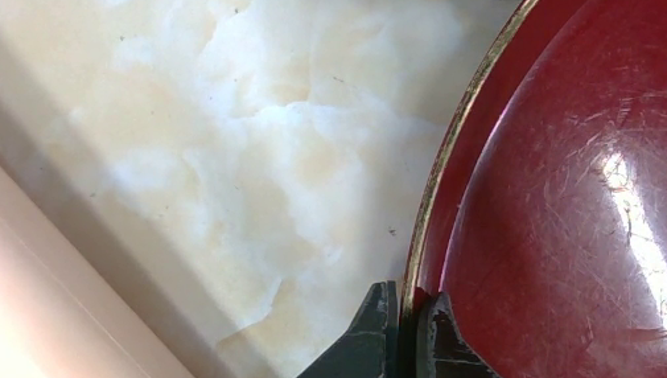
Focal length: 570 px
(1) Can you tell how far the point at x=518, y=311 is from the camera (inches)? Round it. Leave out the unit.
Solution: 6
(2) How far is the point at x=214, y=271 from the point at x=156, y=73 (inches)? Round it. Leave out the unit.
Solution: 2
(3) The point at x=280, y=150 — depth (inches)? Round it. Leave out the unit.
Solution: 6
(4) Distance of the point at x=50, y=85 from the lens (inches)? Round it. Leave out the unit.
Solution: 7
(5) What depth would a depth sensor at the camera report for the point at x=156, y=73 (inches)? Round it. Leave out the unit.
Solution: 6
(6) What is the depth value of the point at x=148, y=49 (inches)? Round it. Leave out the unit.
Solution: 7
(7) Depth of the point at x=296, y=295 from the viewer (inches)? Round it. Leave out the unit.
Solution: 6
